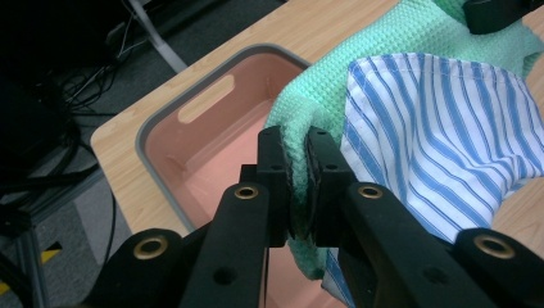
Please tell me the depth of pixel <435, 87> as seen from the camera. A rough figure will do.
The camera is 126 mm from pixel <435, 87>.
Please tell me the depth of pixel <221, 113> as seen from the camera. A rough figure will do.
The camera is 358 mm from pixel <221, 113>.
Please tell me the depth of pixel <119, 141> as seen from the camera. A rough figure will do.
The camera is 420 mm from pixel <119, 141>.
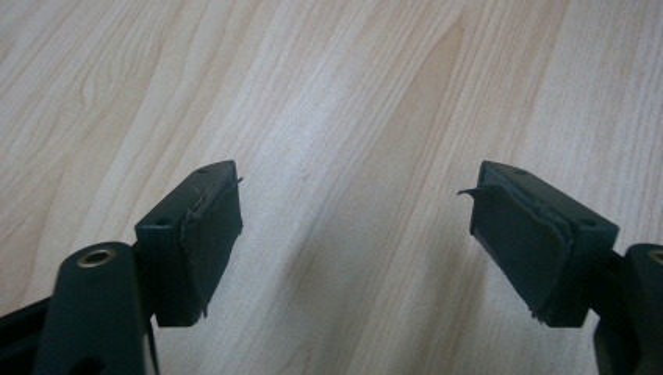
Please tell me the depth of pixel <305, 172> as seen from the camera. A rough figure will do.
The camera is 132 mm from pixel <305, 172>.
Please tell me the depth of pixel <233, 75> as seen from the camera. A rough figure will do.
The camera is 157 mm from pixel <233, 75>.
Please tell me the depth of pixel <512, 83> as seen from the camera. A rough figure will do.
The camera is 132 mm from pixel <512, 83>.
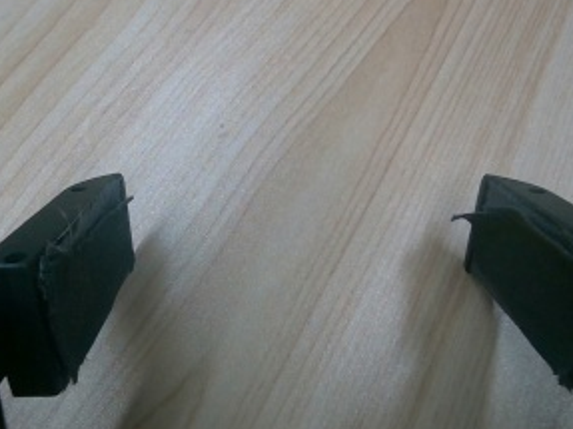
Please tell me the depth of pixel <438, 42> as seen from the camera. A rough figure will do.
The camera is 132 mm from pixel <438, 42>.
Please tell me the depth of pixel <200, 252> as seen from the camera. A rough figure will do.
The camera is 102 mm from pixel <200, 252>.
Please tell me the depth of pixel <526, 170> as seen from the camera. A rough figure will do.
The camera is 115 mm from pixel <526, 170>.
